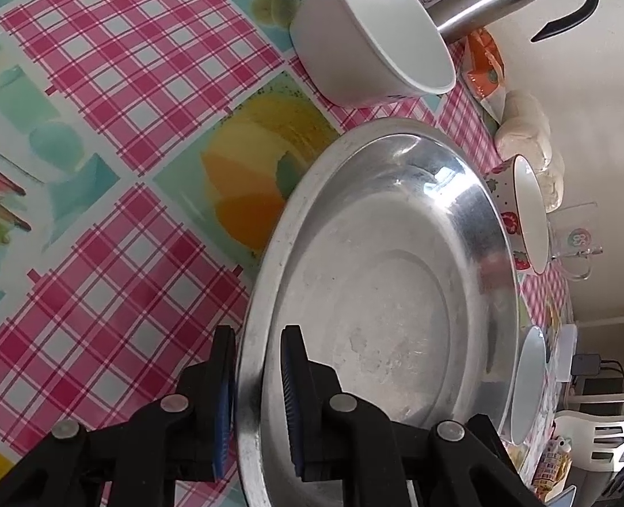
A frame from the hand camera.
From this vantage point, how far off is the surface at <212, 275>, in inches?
About 6.0 inches.
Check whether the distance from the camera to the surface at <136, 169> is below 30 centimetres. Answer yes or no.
yes
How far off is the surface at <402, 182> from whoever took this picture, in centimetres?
It's 19.1 centimetres away.
